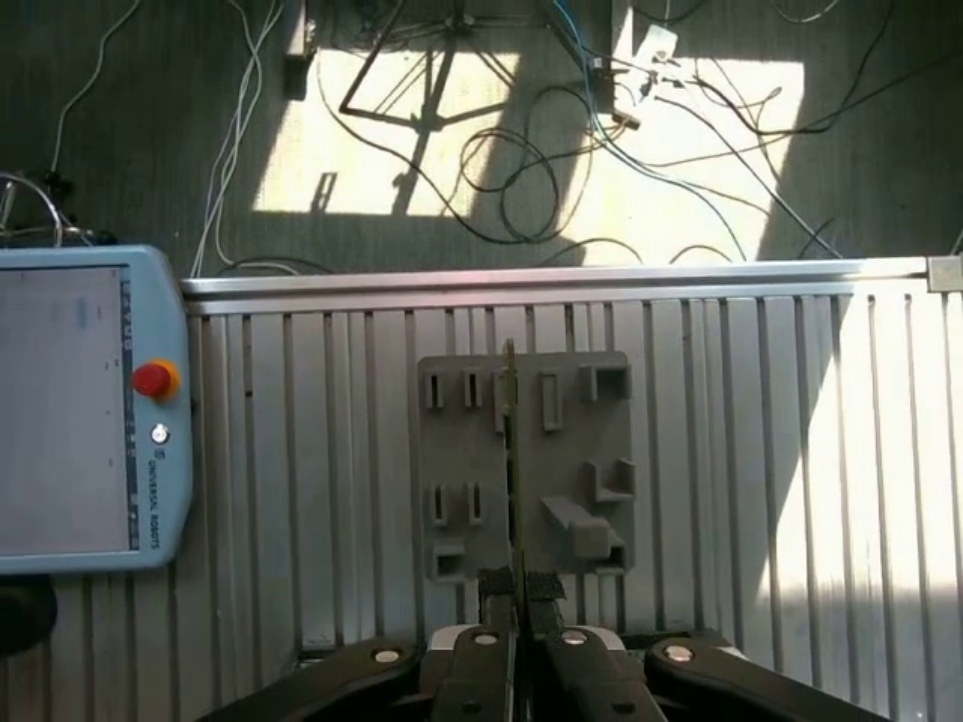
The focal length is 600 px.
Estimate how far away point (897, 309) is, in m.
0.614
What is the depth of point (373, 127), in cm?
144.0
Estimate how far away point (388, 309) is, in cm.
59.1
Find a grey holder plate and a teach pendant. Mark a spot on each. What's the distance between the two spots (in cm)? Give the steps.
Grey holder plate: at (563, 450), depth ~ 58.6 cm
Teach pendant: at (77, 408), depth ~ 54.0 cm
Offset in the image plane ~ 45.2 cm
Depth offset = 58.6 - 54.0 = 4.6 cm
Straight-line distance = sqrt(offset in the image plane**2 + depth offset**2) = sqrt(45.2**2 + 4.6**2) = 45.4 cm
